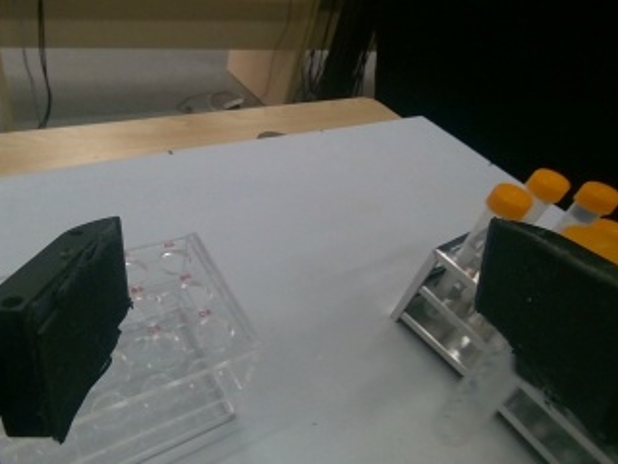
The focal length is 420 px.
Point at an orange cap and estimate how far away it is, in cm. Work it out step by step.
Pixel: (510, 198)
Edge pixels: (490, 195), (530, 208)
Size in the image = sqrt((530 - 490)**2 + (208 - 195)**2) = 42 px
True size ~ 2.1 cm
Depth = focal length * true size / size in the image = 420 * 2.1 / 42 = 21.0 cm
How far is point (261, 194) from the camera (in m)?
0.399
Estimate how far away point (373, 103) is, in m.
0.674
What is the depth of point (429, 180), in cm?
48.2
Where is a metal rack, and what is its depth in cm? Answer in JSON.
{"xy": [450, 329], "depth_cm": 28.5}
